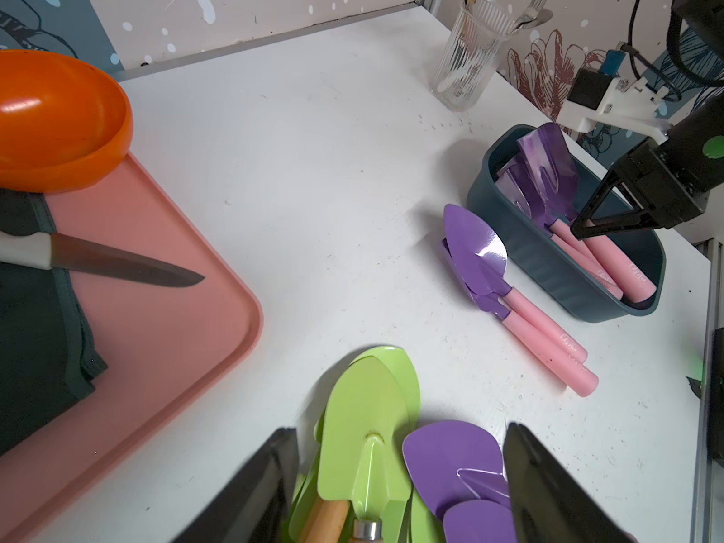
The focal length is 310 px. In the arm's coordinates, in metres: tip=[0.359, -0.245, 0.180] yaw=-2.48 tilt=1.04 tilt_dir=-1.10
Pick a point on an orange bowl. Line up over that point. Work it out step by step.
Orange bowl: pixel (52, 116)
Where the gripper would land: (338, 451)
Offset right in the picture ≈ -0.250 m
Offset up in the picture ≈ 0.215 m
Picture right, in the arm's axes = (cos(yaw), sin(yaw)) = (cos(-2.48), sin(-2.48)) = (-0.789, -0.614)
Picture up, in the arm's axes = (-sin(yaw), cos(yaw)) = (0.614, -0.789)
Move = offset right · picture right + offset up · picture up = -0.250 · (-0.789, -0.614) + 0.215 · (0.614, -0.789) = (0.329, -0.016) m
Goal = tip + move = (0.359, -0.245) + (0.329, -0.016) = (0.688, -0.261) m
Length of the move = √(0.329² + (-0.016)²) = 0.329 m
Already lined up (within 0.02 m)? 0.329 ≥ 0.02, so no
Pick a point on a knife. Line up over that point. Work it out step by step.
Knife: pixel (43, 251)
Where the gripper would land: (338, 451)
Offset right in the picture ≈ -0.217 m
Offset up in the picture ≈ 0.113 m
Picture right, in the arm's axes = (cos(yaw), sin(yaw)) = (cos(-2.48), sin(-2.48)) = (-0.789, -0.614)
Picture up, in the arm's axes = (-sin(yaw), cos(yaw)) = (0.614, -0.789)
Move = offset right · picture right + offset up · picture up = -0.217 · (-0.789, -0.614) + 0.113 · (0.614, -0.789) = (0.241, 0.044) m
Goal = tip + move = (0.359, -0.245) + (0.241, 0.044) = (0.600, -0.201) m
Length of the move = √(0.241² + 0.044²) = 0.245 m
Already lined up (within 0.02 m)? 0.245 ≥ 0.02, so no
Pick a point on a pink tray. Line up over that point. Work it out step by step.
Pink tray: pixel (170, 336)
Where the gripper would land: (338, 451)
Offset right in the picture ≈ -0.129 m
Offset up in the picture ≈ 0.070 m
Picture right, in the arm's axes = (cos(yaw), sin(yaw)) = (cos(-2.48), sin(-2.48)) = (-0.789, -0.614)
Picture up, in the arm's axes = (-sin(yaw), cos(yaw)) = (0.614, -0.789)
Move = offset right · picture right + offset up · picture up = -0.129 · (-0.789, -0.614) + 0.070 · (0.614, -0.789) = (0.145, 0.024) m
Goal = tip + move = (0.359, -0.245) + (0.145, 0.024) = (0.504, -0.221) m
Length of the move = √(0.145² + 0.024²) = 0.147 m
Already lined up (within 0.02 m)? 0.147 ≥ 0.02, so no
